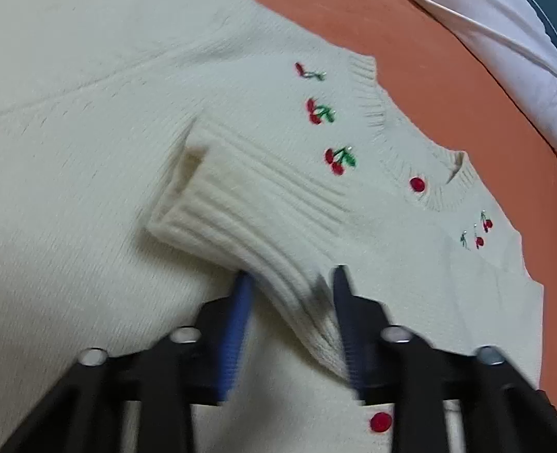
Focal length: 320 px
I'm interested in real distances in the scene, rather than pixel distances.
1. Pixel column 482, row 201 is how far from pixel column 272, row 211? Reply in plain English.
The real-world distance between pixel column 272, row 211 and pixel column 482, row 201 is approximately 26.7 centimeters.
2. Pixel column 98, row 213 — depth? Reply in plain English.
The depth at pixel column 98, row 213 is 11.1 centimeters.
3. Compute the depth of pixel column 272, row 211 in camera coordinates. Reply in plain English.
Looking through the camera, pixel column 272, row 211 is about 12.8 centimeters away.
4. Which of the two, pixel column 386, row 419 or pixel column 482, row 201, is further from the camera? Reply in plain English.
Measured from the camera, the farther of pixel column 386, row 419 and pixel column 482, row 201 is pixel column 482, row 201.
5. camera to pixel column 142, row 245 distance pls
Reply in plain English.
The depth at pixel column 142, row 245 is 11.8 centimeters.
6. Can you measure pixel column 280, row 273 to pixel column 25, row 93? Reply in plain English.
The estimated distance from pixel column 25, row 93 to pixel column 280, row 273 is 14.1 centimeters.
